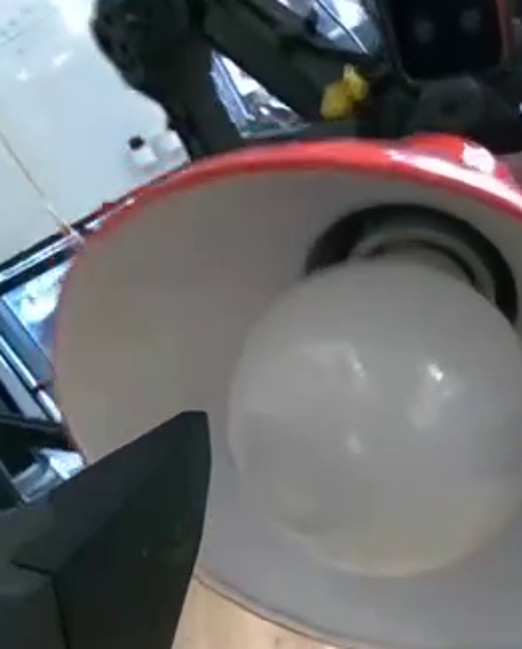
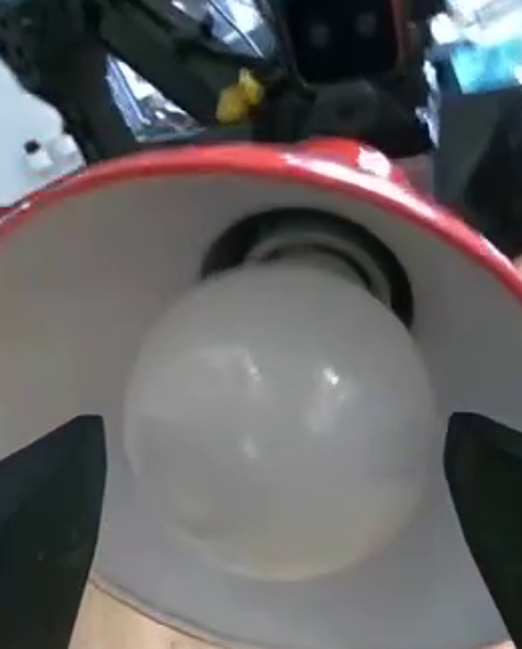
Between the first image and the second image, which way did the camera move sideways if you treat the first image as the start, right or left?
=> right
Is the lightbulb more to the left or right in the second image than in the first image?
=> left
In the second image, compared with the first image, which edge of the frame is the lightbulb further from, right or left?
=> right
